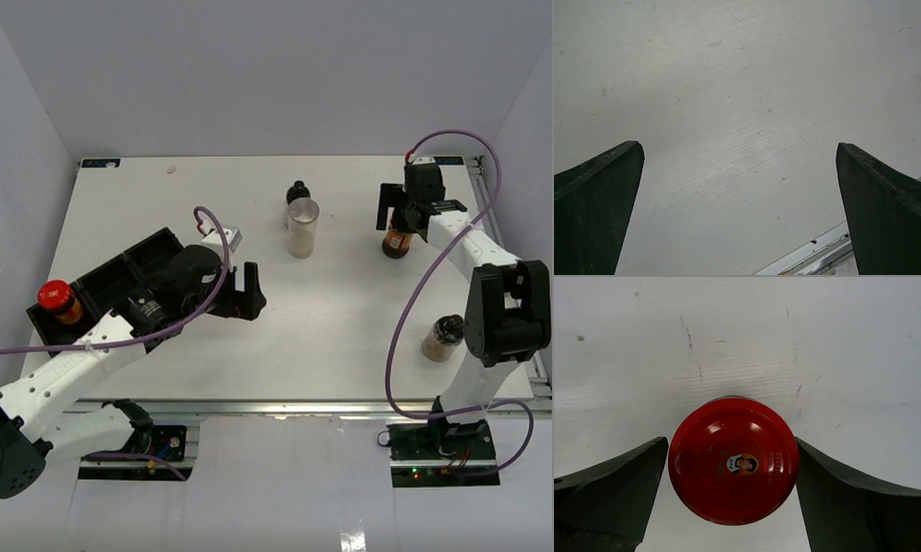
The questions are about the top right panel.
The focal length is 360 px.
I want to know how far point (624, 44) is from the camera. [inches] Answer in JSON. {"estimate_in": 11.6}
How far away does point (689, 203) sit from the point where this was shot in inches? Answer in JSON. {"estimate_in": 12.5}
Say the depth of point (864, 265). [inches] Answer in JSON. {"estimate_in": 4.5}
